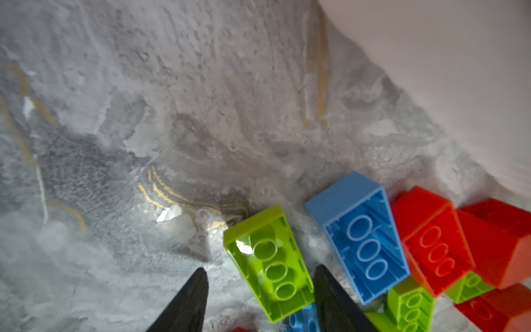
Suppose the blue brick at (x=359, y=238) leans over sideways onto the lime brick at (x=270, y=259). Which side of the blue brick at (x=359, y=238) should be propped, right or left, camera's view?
Left
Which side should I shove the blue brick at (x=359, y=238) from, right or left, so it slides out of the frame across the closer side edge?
Left
